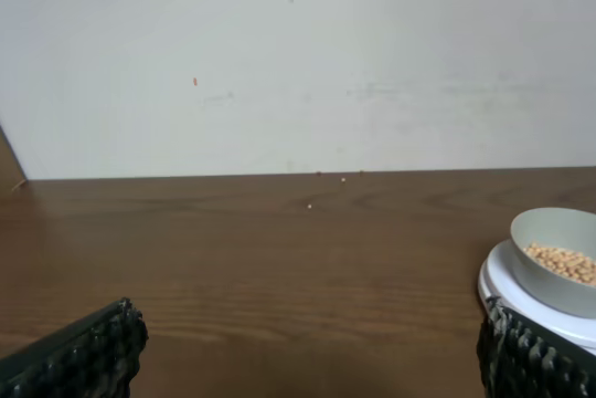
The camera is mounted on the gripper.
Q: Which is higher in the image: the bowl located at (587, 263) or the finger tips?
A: the bowl located at (587, 263)
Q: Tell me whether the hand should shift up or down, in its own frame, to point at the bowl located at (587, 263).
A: down
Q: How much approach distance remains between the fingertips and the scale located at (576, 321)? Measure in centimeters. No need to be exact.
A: 16
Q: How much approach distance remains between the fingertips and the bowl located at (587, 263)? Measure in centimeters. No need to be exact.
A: 22
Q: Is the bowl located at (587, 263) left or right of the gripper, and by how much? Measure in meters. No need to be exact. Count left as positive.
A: -0.27
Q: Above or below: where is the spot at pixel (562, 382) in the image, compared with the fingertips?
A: below
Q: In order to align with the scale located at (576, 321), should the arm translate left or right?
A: right
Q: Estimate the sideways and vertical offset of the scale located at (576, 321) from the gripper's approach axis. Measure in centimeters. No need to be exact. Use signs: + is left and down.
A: (-22, 15)
